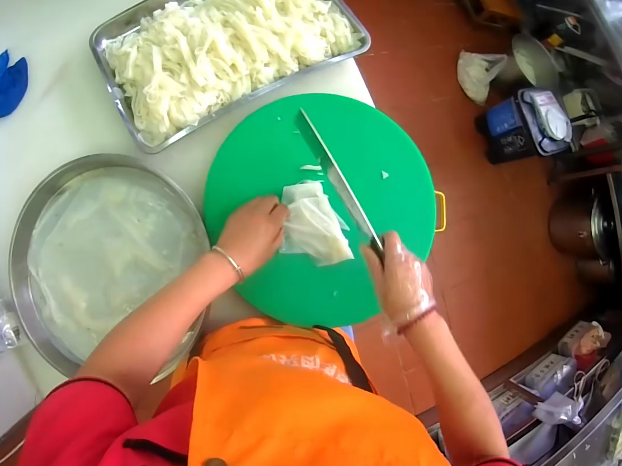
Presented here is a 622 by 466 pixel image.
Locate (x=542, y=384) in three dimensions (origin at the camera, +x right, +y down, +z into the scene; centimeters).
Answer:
(116.3, 71.1, 129.7)

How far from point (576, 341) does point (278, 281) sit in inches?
67.43

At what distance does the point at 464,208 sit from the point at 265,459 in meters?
1.536

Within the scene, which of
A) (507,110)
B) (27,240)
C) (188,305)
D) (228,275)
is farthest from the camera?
(507,110)

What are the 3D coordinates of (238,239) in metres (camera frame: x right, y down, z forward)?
(-0.101, 0.009, 0.474)

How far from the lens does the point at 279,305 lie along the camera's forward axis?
0.576m

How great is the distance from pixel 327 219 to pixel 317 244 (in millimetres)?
46

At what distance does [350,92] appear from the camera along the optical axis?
0.635 meters

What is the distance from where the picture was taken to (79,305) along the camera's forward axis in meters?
0.529

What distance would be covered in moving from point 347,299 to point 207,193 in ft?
0.982

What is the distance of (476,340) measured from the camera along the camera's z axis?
148.0 centimetres

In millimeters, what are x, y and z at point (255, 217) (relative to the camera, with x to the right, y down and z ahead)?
(-79, -22, 488)

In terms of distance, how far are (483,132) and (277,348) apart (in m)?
1.540

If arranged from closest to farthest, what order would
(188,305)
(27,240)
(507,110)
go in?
(188,305) → (27,240) → (507,110)

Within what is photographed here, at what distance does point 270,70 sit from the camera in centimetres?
58.6

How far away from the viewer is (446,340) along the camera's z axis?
40.5 centimetres

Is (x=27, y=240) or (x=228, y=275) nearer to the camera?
(x=228, y=275)

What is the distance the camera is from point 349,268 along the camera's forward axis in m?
0.584

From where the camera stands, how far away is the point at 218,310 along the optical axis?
544 millimetres

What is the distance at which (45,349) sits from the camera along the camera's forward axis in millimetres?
501

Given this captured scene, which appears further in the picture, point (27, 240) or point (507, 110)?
point (507, 110)

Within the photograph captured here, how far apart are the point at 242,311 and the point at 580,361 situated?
176.5cm
